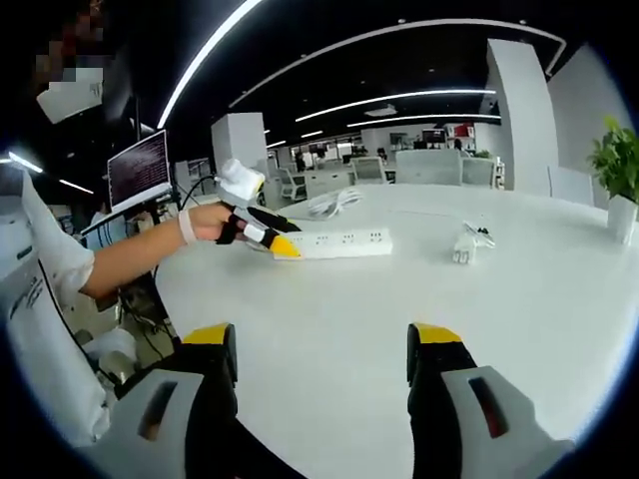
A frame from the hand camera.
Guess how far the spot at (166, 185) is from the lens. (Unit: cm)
62.9 cm
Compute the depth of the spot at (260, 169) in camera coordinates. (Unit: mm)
4242 mm
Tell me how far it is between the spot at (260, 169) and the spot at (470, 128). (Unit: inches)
211.8 in
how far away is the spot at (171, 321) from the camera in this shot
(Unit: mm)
216 mm
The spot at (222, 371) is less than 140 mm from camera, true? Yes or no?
yes
